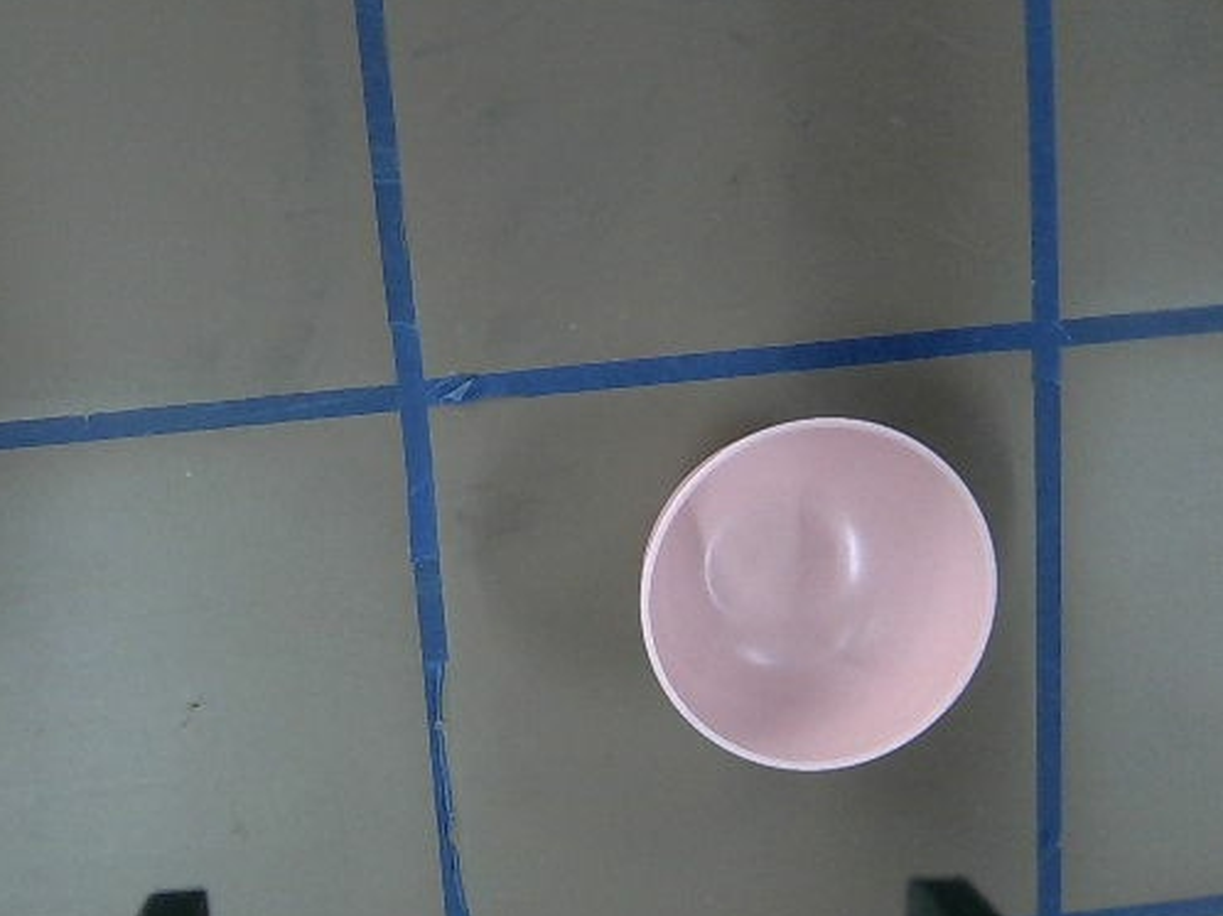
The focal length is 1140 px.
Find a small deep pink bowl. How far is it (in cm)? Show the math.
Pixel: (819, 570)
Opposite edges: (642, 594), (995, 594)
Size in the image = 995 − 642 = 353 px
True size ≈ 12.4 cm
Depth = focal length × true size ÷ size in the image = 1140 × 12.4 ÷ 353 = 40.0 cm
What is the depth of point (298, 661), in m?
0.427
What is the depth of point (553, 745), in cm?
43.7
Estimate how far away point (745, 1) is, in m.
0.397
